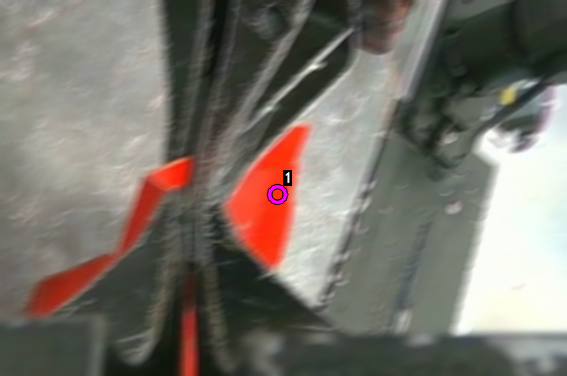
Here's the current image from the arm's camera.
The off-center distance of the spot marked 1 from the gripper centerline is 3.8cm right.
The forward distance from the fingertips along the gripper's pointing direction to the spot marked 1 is 8.5cm.
